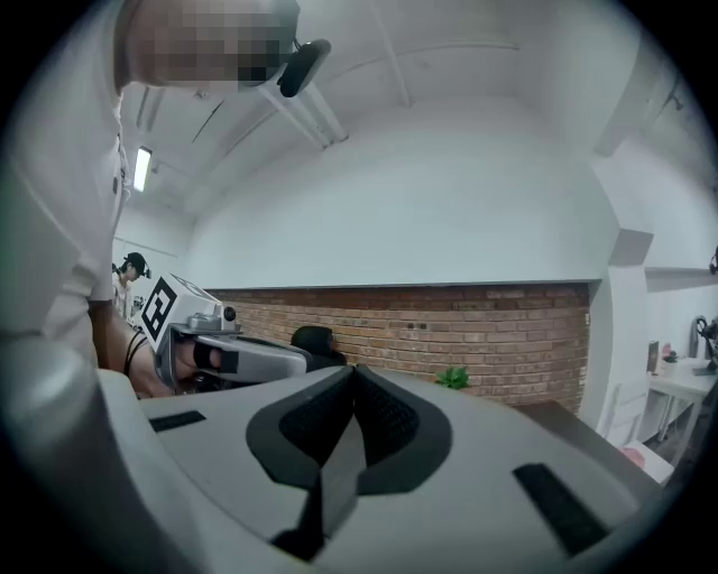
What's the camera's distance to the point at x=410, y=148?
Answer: about 1.02m
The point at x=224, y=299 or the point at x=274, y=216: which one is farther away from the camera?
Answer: the point at x=224, y=299
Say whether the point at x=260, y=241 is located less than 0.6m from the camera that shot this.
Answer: no
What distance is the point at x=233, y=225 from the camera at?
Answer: about 1.83m
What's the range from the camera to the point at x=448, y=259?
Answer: about 0.82m
